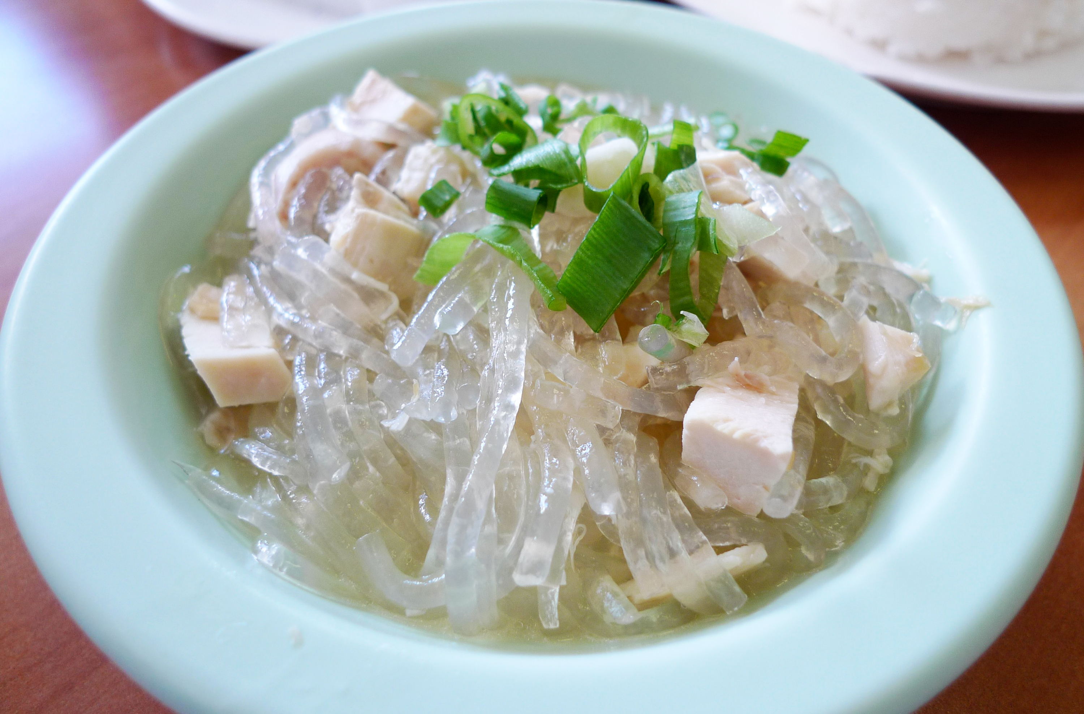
In this image, the depth of the green onion garnish located at (500, 244) is roughly 148 millimetres.
In this image, the depth of the chicken piece located at (741, 433) is roughly 133 millimetres.
In this image, the depth of the chopped scallion ring located at (609, 262) is roughly 144 millimetres.
In this image, the depth of the point at (93, 569) is roughly 120 millimetres.
In this image, the depth of the point at (54, 543) is roughly 122 millimetres.
In this image, the depth of the point at (898, 568) is roughly 123 millimetres.
The point at (515, 331) is at a depth of 146 millimetres.
